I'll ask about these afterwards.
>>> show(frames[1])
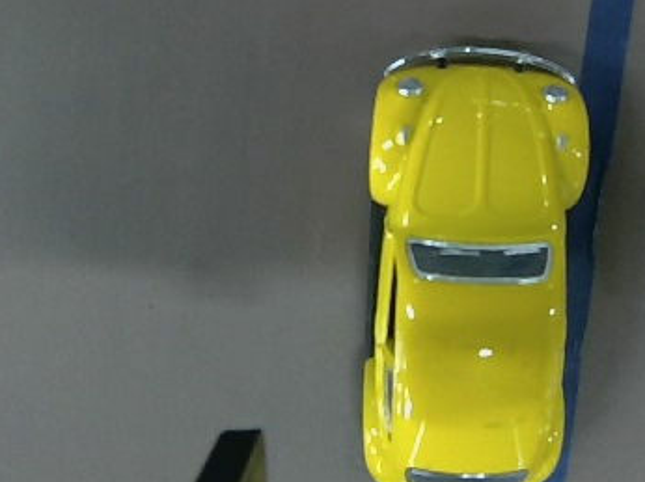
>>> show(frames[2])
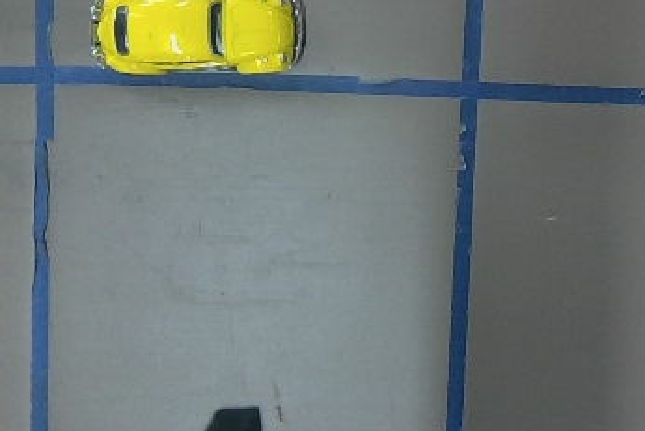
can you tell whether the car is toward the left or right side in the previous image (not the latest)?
Right
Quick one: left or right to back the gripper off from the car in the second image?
Right
